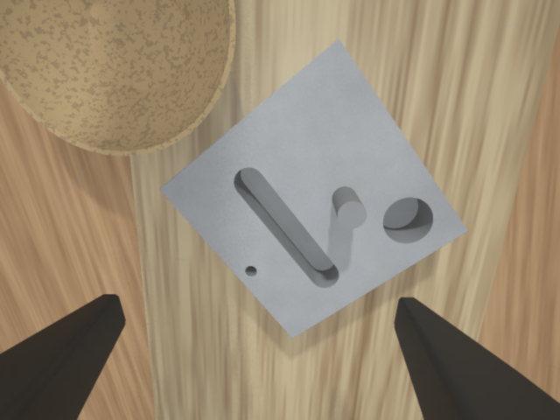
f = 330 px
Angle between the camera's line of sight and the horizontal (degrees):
72°
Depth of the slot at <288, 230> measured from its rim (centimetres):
2cm
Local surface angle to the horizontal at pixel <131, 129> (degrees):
47°
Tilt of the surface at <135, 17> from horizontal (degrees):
0°
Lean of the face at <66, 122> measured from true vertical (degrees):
34°
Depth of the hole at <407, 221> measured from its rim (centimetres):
2cm
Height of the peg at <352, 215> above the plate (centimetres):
3cm
